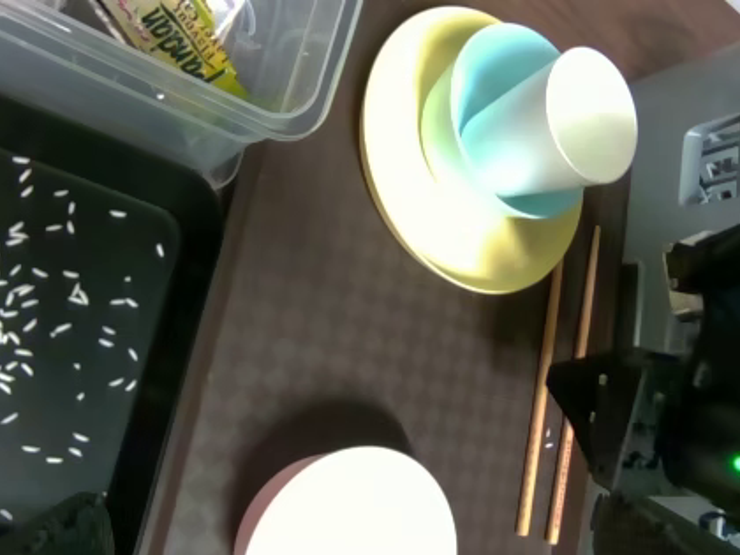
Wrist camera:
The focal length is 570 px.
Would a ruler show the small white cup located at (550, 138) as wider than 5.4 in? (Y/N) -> N
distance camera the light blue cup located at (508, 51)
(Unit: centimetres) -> 35.5 cm from the camera.
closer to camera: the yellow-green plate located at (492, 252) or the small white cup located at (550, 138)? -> Pretty sure it's the small white cup.
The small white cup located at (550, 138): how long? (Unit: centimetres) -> My estimate is 9.5 cm.
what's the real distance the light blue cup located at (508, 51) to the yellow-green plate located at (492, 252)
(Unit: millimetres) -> Roughly 126 mm in a straight line.
